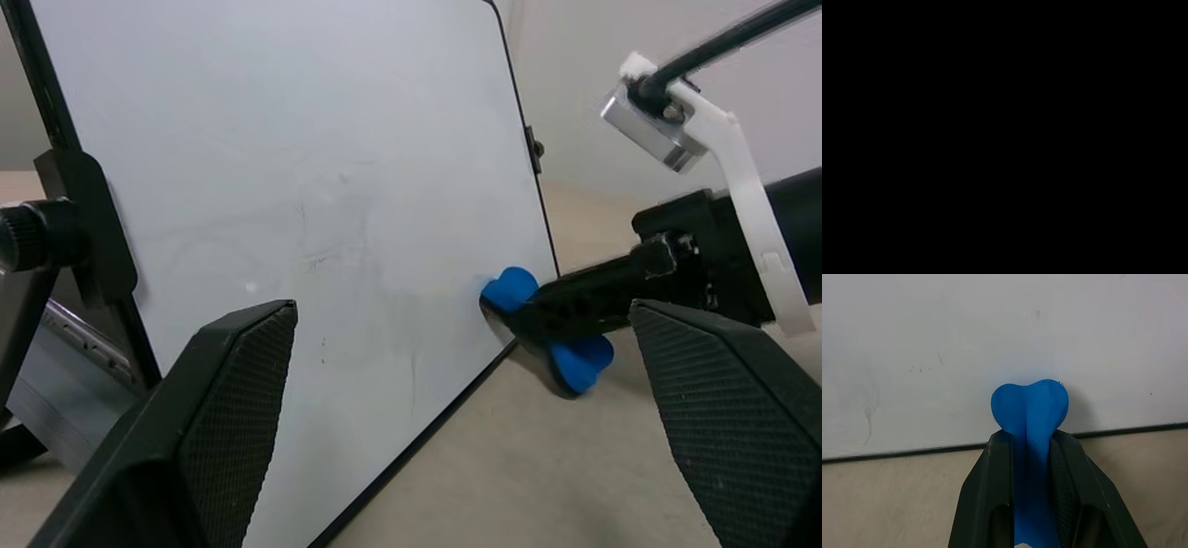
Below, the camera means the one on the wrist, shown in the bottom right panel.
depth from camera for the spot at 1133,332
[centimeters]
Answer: 9.4 cm
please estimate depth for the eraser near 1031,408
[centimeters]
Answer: 9.2 cm
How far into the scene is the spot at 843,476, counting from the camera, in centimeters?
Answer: 13.9 cm
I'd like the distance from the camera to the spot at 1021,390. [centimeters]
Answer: 9.6 cm
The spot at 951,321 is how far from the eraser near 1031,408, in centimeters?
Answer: 4.8 cm
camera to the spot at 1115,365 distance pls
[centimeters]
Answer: 10.3 cm
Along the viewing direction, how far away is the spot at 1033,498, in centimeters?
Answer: 8.7 cm
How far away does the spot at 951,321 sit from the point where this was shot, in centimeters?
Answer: 9.1 cm
